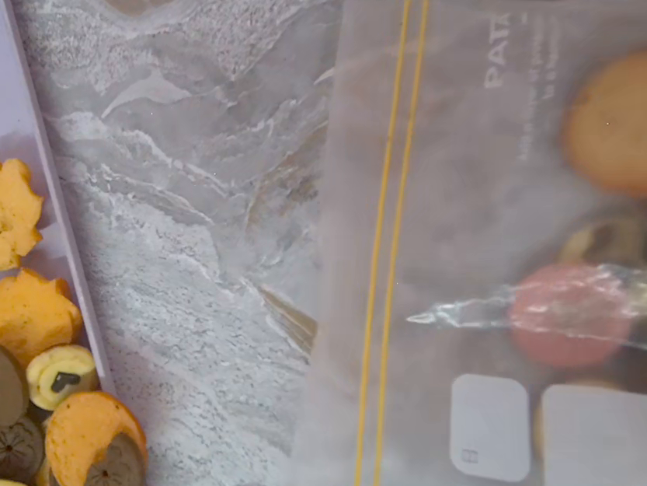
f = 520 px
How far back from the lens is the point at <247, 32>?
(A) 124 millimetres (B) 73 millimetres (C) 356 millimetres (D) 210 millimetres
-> D
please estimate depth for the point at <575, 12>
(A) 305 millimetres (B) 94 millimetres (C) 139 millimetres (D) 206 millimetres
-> D
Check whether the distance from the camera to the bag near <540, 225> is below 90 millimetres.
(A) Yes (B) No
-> B
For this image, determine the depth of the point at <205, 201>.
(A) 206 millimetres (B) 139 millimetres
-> A
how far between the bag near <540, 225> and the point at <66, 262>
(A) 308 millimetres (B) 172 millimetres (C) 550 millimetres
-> B
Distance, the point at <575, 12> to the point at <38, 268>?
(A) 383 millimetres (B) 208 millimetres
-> B
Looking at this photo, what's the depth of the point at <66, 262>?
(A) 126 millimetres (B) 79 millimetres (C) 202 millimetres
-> C
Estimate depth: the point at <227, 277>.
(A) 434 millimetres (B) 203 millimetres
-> B
